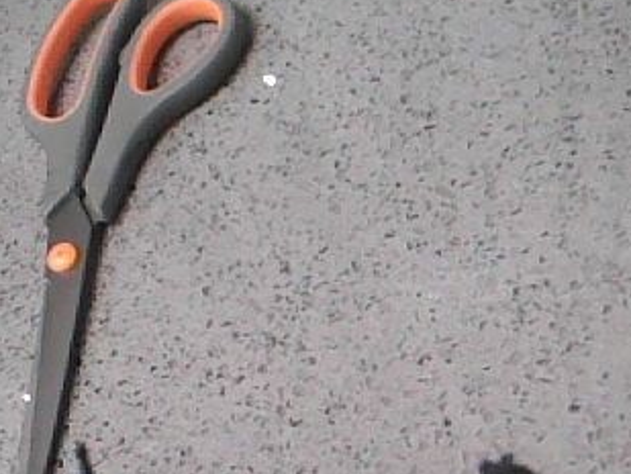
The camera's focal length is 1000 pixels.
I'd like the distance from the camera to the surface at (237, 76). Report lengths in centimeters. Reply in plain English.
The camera sees the surface at (237, 76) at a depth of 33.9 cm.

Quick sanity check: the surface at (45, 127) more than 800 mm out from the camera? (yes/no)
No

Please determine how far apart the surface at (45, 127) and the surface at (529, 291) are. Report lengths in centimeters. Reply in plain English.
Taking depth into account, the surface at (45, 127) and the surface at (529, 291) are 17.5 cm apart.

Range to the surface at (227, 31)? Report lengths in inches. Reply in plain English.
The range from the camera to the surface at (227, 31) is 13.3 in.

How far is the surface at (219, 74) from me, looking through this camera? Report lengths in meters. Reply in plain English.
In camera coordinates, the surface at (219, 74) has a depth of 0.336 m.

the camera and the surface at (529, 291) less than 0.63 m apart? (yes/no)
Yes

